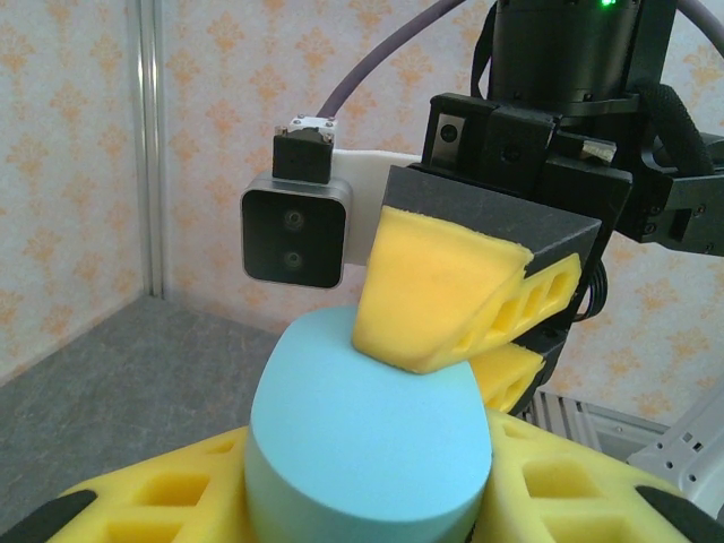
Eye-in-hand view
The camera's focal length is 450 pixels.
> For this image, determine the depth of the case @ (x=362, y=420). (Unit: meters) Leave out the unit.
0.069
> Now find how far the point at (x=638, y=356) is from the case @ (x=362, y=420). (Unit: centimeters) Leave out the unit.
77.8
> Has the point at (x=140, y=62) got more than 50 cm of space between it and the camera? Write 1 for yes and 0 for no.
1
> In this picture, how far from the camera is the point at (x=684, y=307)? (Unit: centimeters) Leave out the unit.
65.2
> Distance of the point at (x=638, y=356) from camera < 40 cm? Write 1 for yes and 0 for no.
0
